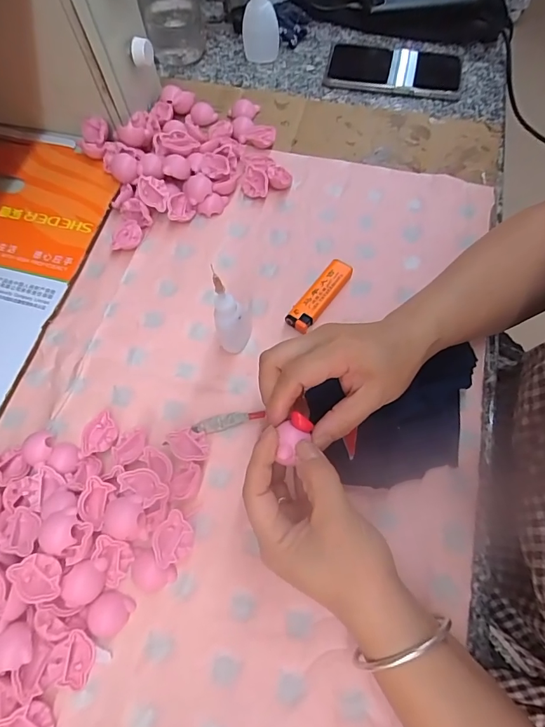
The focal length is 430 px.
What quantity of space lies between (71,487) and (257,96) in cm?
47.9

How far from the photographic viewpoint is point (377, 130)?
486 millimetres

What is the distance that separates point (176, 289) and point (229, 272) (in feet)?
0.176

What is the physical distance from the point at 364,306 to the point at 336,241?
0.255 feet

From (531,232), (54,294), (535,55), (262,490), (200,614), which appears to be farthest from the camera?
(535,55)

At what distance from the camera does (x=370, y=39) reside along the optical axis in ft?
1.830

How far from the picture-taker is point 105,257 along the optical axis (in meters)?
0.419

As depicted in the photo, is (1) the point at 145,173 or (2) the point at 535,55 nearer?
(1) the point at 145,173

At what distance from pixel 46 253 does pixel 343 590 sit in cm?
39.2

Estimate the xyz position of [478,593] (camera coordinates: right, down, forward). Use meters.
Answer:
(0.148, 0.165, 0.306)

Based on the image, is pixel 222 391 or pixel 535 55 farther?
pixel 535 55

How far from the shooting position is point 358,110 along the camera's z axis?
504 millimetres

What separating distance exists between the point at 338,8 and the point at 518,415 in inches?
22.41

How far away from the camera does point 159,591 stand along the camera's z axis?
308mm

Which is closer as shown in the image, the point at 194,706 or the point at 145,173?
the point at 194,706

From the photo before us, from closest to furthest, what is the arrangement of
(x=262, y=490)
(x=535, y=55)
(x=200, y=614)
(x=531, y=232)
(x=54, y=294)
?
(x=262, y=490) → (x=200, y=614) → (x=531, y=232) → (x=54, y=294) → (x=535, y=55)

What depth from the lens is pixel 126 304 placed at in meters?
0.403

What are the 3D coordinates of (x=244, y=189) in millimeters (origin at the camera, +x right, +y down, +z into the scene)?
(-29, -183, 450)

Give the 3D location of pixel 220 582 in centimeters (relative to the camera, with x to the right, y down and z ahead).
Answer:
(-3.7, 15.8, 30.8)

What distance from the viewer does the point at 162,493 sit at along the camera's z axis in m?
0.311

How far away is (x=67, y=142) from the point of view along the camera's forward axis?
0.475m

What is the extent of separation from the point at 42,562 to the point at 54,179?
373mm

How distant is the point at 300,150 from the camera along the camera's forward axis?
479 mm
